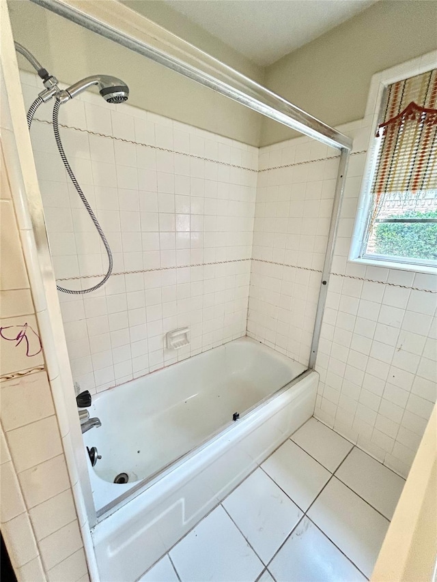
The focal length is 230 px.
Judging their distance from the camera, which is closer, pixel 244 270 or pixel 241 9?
pixel 241 9

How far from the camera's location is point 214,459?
1072mm

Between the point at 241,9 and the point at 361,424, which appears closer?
the point at 241,9

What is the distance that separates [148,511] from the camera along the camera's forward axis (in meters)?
0.88

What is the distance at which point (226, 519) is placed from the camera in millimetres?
1144

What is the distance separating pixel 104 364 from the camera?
139 centimetres

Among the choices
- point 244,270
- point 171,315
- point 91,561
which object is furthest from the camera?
point 244,270

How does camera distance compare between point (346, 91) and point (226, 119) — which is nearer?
point (346, 91)

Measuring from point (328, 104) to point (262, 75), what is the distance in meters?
0.59

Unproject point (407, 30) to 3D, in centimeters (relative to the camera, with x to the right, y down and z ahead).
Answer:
(85, -116, 104)

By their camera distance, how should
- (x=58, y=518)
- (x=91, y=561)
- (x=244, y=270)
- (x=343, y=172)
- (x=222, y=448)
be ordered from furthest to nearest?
(x=244, y=270) → (x=343, y=172) → (x=222, y=448) → (x=91, y=561) → (x=58, y=518)

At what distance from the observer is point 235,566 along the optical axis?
3.25 ft

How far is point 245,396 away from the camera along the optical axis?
6.05ft

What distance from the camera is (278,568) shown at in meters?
0.99

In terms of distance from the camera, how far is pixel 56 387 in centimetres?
47

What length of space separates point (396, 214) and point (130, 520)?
1828 mm

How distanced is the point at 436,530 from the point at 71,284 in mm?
1428

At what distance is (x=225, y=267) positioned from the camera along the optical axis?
183cm

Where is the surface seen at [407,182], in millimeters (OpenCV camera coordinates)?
(953, -546, 1173)

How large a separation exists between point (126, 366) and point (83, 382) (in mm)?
244

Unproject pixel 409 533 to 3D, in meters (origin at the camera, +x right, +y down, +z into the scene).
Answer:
(0.33, 0.42, 0.40)

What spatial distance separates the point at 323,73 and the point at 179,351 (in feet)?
6.40

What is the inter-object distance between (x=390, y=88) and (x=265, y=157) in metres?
0.76
